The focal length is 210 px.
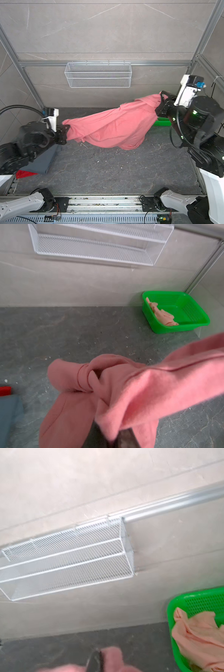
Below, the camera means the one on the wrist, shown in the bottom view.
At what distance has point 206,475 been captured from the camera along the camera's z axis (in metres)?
0.530

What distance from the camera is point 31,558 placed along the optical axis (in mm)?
650

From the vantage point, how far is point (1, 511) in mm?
636

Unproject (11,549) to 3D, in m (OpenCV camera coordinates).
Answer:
(-0.338, -0.035, 0.689)

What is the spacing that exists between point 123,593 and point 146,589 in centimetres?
8.3

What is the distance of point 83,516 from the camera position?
0.622 meters

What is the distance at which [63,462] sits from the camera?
53.3cm

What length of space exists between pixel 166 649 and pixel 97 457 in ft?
1.950

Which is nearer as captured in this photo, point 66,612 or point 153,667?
point 153,667

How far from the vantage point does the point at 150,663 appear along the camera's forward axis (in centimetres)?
69.8

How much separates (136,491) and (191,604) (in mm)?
416

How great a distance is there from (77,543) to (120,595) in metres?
0.271

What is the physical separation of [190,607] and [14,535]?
63.9cm

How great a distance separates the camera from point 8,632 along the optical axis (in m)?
0.984

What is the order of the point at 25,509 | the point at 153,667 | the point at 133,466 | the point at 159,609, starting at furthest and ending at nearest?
the point at 159,609
the point at 153,667
the point at 25,509
the point at 133,466

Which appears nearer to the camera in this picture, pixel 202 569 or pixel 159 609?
pixel 202 569

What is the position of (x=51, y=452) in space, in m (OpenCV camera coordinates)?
(-0.159, -0.265, 0.520)

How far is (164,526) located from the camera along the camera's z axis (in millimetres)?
625

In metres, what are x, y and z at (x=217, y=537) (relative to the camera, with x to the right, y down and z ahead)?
(0.313, -0.065, 0.628)

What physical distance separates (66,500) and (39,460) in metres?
0.125

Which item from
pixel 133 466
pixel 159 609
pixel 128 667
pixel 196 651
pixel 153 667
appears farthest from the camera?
pixel 159 609

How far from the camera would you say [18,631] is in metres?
0.967

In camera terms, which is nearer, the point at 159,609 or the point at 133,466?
the point at 133,466
